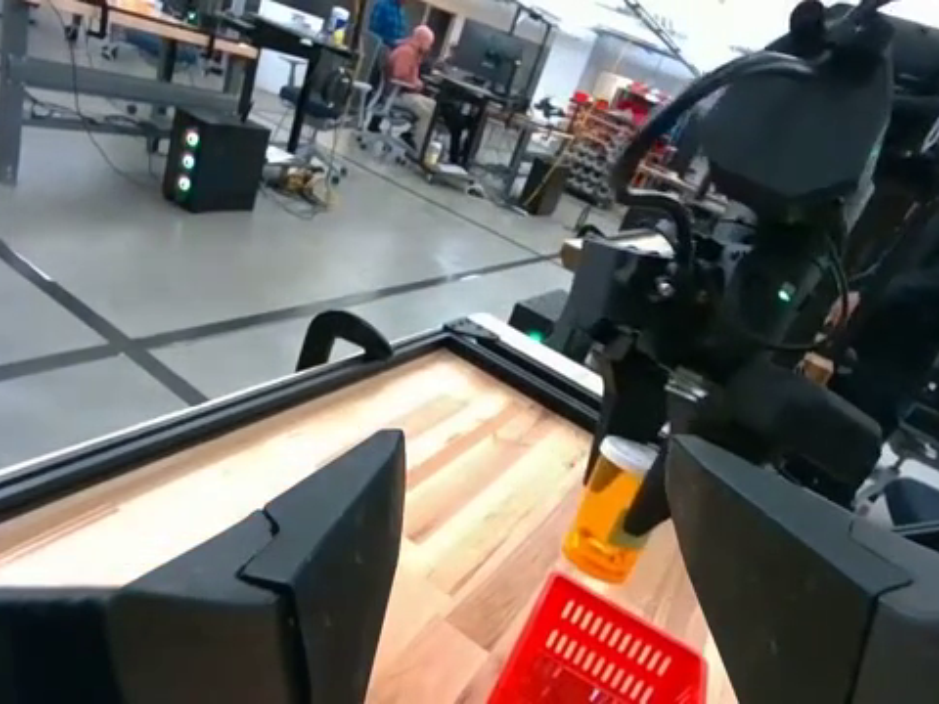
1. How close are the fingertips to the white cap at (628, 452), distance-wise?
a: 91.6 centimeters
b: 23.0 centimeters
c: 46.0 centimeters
b
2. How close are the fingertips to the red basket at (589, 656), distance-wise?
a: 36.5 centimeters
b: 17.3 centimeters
a
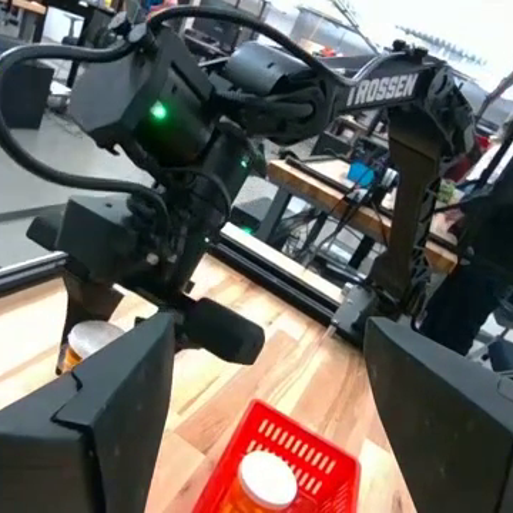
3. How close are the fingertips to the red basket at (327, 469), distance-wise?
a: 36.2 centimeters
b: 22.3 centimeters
a
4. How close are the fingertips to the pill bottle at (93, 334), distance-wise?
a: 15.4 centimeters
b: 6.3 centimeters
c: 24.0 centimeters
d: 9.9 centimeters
c
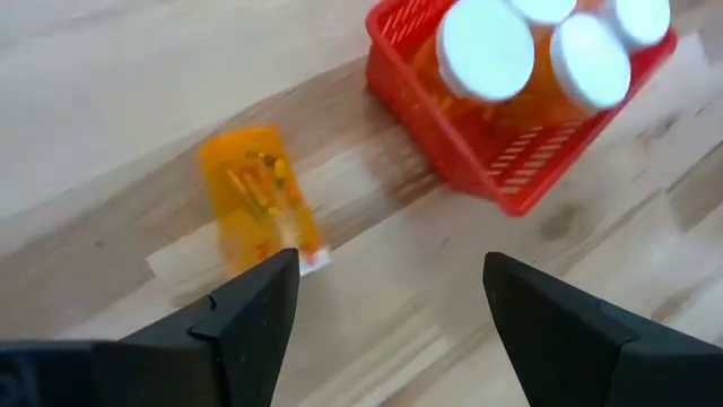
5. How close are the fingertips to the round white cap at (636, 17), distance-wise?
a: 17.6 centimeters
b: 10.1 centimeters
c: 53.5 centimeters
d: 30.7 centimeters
a
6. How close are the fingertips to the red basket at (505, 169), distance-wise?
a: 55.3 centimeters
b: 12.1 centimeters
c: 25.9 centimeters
b
